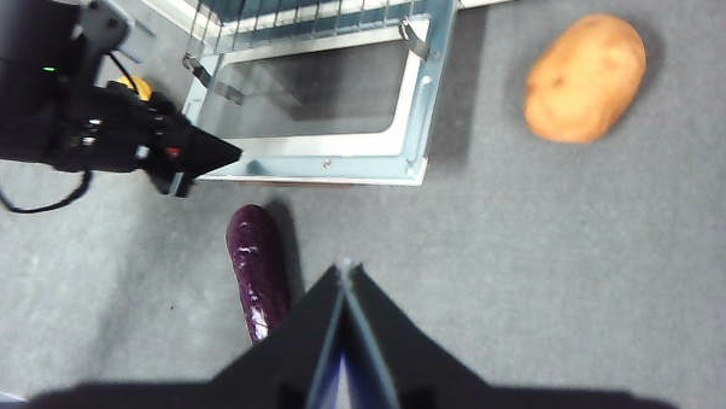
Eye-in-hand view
(1) Which edge of the image, right or left, should be trimmed inward to remove the potato while keeping the purple eggplant?
(A) right
(B) left
Solution: (A) right
(2) Picture a shutter sliding down over the image from the top. Which gets covered first: the potato or the purple eggplant?
(A) the potato
(B) the purple eggplant
Solution: (A) the potato
(3) After swapping the potato with the purple eggplant, is the potato on the left or right side of the purple eggplant, as seen by the camera?
(A) right
(B) left
Solution: (B) left
(4) Scrolling through this picture from its upper end, which of the purple eggplant or the potato do you come across first?
(A) the potato
(B) the purple eggplant
Solution: (A) the potato
